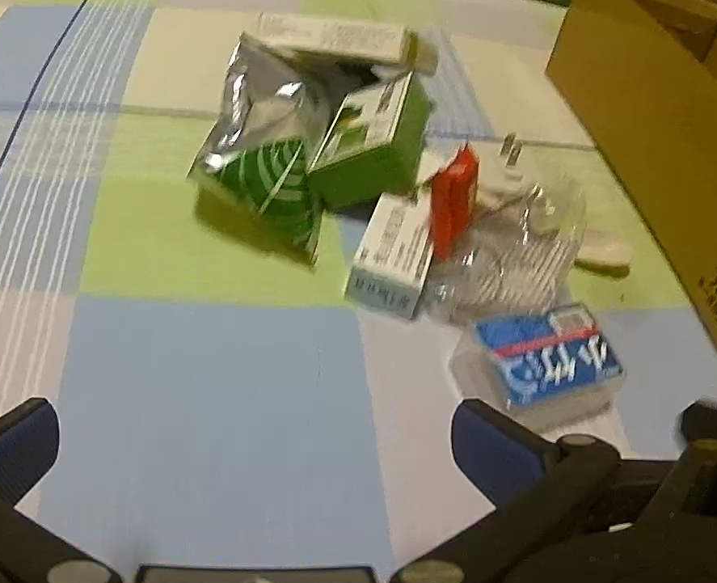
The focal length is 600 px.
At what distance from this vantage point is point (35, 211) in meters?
0.32

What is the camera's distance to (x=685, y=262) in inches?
15.62

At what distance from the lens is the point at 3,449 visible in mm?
98

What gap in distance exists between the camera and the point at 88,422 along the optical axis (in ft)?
0.81

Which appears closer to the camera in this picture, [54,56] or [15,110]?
[15,110]

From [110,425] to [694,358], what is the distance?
35.5cm

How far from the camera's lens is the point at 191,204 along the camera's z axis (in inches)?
13.73

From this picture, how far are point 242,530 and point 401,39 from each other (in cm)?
31.2

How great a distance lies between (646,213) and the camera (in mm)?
439

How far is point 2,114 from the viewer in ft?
1.20

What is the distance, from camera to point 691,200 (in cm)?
38.6

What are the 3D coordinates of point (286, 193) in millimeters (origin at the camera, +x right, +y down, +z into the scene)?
(-40, -55, 334)

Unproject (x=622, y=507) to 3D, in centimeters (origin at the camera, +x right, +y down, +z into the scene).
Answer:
(4.5, 3.5, 8.9)

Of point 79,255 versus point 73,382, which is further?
point 79,255

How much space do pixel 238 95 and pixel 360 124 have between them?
3.41 inches

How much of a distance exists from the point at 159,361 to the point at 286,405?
64 millimetres

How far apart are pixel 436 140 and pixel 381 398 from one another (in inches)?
9.08

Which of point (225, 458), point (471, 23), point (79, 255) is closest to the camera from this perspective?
point (225, 458)

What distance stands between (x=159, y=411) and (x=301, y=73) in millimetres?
253

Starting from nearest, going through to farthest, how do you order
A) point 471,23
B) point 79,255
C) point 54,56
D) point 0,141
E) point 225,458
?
point 225,458, point 79,255, point 0,141, point 54,56, point 471,23

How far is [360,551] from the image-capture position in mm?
240

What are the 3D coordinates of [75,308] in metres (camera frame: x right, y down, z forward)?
(-0.143, 0.010, 0.283)

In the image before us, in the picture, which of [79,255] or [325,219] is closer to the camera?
[79,255]
